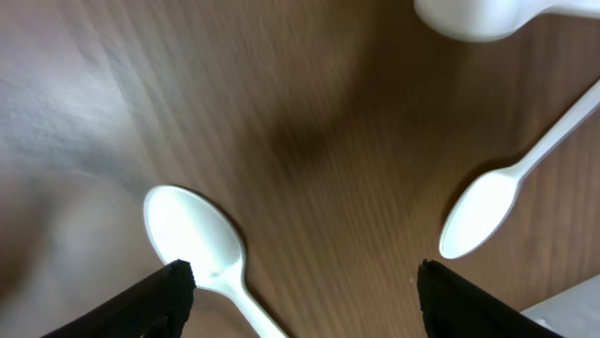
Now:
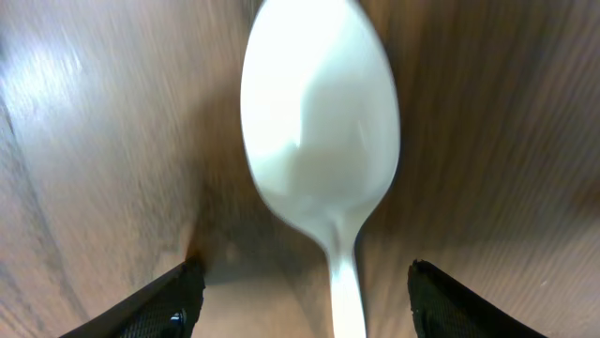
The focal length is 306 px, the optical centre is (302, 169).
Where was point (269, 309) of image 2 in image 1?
out of view
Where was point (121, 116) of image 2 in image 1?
[105, 256]
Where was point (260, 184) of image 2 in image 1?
hidden
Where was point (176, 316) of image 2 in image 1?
on the gripper
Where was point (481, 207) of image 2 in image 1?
[318, 245]
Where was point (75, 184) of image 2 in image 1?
[91, 293]
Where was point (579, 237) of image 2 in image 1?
[404, 242]
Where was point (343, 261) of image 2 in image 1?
[249, 299]
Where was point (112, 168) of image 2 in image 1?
[107, 280]
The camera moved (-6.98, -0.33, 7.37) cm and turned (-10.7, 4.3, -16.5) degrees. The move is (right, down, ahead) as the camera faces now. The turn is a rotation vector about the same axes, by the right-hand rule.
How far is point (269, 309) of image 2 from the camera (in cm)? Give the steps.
Match in image 1: out of view, so can't triangulate
Estimated depth ~ 11.3 cm
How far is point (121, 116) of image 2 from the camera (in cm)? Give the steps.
Match in image 1: (105, 256)
Lens distortion: small
With the camera's turn undone = (105, 256) rotated by (10.7, -4.3, 16.5) degrees = (66, 136)
Shift in x = 66 - 121 = -55 px
Pixels from centre = 66 - 302 = -236 px
Depth = (focal length * move right - pixels from centre * move ahead) / shift = (306 * (-6.98) - (-236) * 7.37) / (-55) = (-2135.88 - (-1739.32)) / (-55) = -396.56 / (-55) = 7.2 cm
